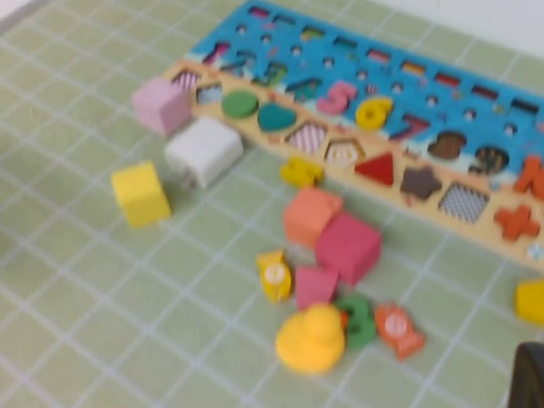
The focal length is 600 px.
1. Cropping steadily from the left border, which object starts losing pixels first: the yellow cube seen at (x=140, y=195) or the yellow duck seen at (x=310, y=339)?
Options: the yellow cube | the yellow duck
the yellow cube
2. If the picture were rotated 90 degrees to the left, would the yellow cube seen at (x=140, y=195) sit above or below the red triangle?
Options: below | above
below
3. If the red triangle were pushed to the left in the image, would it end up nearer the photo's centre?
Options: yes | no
yes
